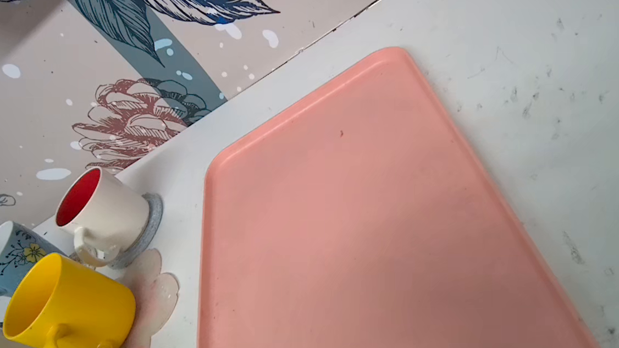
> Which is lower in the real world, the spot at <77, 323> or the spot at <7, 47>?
The spot at <77, 323>.
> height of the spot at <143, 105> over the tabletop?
0.050m.
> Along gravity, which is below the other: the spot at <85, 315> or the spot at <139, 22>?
The spot at <85, 315>.
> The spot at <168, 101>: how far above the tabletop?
0.032m.
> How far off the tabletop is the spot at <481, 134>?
0.000m.
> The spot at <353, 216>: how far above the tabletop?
0.000m.
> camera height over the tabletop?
0.256m.
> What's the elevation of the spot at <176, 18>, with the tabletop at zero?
0.115m.
